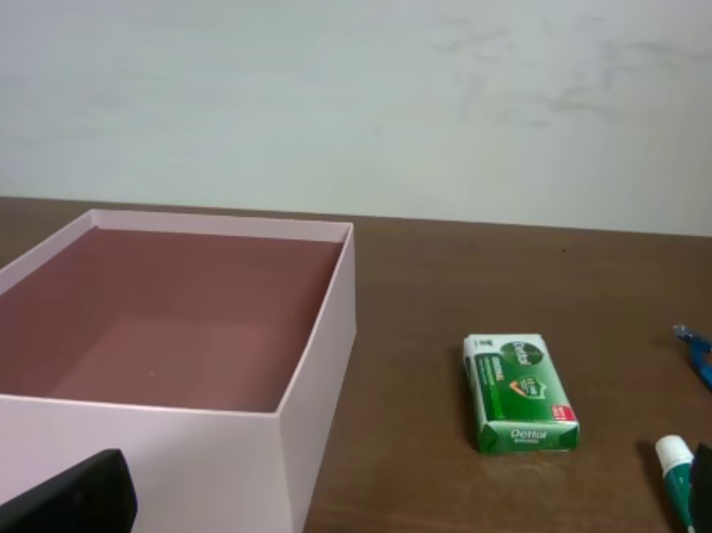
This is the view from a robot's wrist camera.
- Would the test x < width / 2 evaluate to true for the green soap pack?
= no
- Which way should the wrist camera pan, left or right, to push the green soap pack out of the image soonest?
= left
